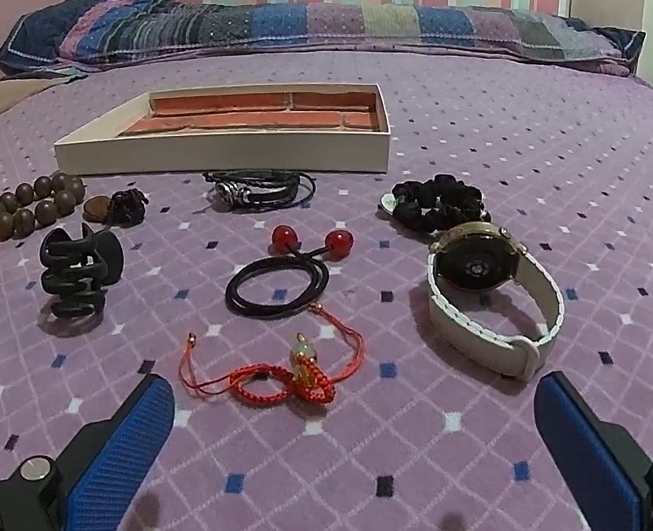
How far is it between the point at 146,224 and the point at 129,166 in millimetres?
120

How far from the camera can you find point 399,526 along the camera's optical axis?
129mm

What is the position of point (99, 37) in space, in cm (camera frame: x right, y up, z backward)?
(-75.6, 73.6, -115.4)

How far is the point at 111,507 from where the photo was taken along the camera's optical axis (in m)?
0.074

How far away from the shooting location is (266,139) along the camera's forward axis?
0.354m

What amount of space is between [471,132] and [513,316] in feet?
1.129

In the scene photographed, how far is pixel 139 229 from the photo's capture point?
0.287 meters

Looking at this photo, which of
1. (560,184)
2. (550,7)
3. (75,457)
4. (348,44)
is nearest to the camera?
(75,457)

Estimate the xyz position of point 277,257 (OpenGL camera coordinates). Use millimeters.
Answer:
(-27, 5, -243)

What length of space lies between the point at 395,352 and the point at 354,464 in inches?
2.21

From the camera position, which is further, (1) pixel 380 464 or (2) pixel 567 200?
(2) pixel 567 200

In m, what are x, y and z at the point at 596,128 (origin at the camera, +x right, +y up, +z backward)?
(0.397, 0.202, -0.536)

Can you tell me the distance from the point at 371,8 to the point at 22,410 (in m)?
1.322

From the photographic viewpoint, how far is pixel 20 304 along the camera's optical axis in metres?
0.214

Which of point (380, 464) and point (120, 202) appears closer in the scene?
point (380, 464)

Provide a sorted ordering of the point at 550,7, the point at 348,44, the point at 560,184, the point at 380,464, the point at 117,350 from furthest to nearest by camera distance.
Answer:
1. the point at 550,7
2. the point at 348,44
3. the point at 560,184
4. the point at 117,350
5. the point at 380,464

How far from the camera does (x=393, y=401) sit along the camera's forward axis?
0.553 feet

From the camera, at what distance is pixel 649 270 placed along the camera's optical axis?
0.765 feet

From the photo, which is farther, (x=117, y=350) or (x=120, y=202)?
(x=120, y=202)

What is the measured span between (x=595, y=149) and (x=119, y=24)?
1.431 meters

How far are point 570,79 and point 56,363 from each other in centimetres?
116.3

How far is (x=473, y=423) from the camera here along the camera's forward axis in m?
0.159

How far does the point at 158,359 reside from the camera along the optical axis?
7.37 inches
